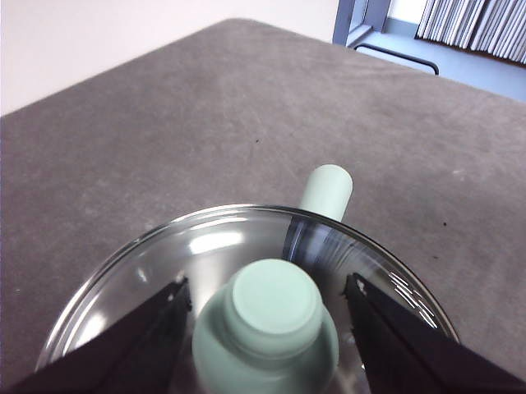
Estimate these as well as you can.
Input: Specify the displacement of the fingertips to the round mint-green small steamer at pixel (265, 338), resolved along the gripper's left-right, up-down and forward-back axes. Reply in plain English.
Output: 0.002 m to the left, 0.002 m down and 0.021 m back, gripper frame.
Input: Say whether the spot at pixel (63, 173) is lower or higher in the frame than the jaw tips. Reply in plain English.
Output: In the frame, the spot at pixel (63, 173) appears higher than the jaw tips.
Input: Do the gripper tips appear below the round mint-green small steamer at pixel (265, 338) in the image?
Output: No.
